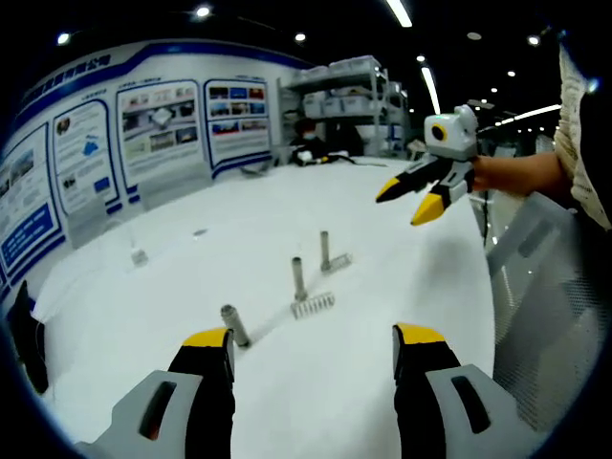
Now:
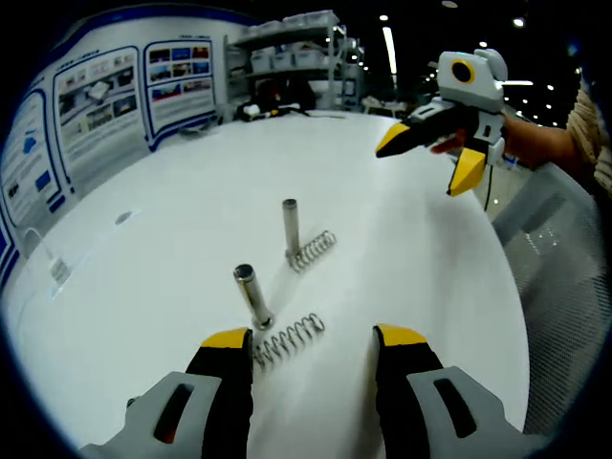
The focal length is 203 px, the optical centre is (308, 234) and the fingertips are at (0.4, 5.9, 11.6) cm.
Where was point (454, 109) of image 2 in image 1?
[438, 161]
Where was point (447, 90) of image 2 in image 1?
[431, 147]
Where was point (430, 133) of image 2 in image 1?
[418, 182]
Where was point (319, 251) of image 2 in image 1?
[341, 264]
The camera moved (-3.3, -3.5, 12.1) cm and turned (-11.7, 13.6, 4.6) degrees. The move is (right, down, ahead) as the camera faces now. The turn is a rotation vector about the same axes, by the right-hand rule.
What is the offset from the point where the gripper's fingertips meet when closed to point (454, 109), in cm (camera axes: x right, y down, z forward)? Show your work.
Match in image 1: (438, 161)
Lens distortion: too large to triangulate
Depth: about 14.7 cm
Right of the camera: about 15.9 cm
Down from the camera: about -13.6 cm
Offset = (right, down, depth) - fingertips = (15.9, -13.6, 14.7) - (0.4, 5.9, 11.6) = (15.5, -19.5, 3.1) cm
Between the fingers? no
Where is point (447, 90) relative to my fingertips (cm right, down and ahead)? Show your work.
Match in image 1: (431, 147)
Lens distortion: too large to triangulate
Depth: about 14.2 cm
Right of the camera: about 15.3 cm
Down from the camera: about -15.9 cm
Offset = (right, down, depth) - fingertips = (15.3, -15.9, 14.2) - (0.4, 5.9, 11.6) = (14.9, -21.8, 2.6) cm
Between the fingers? no
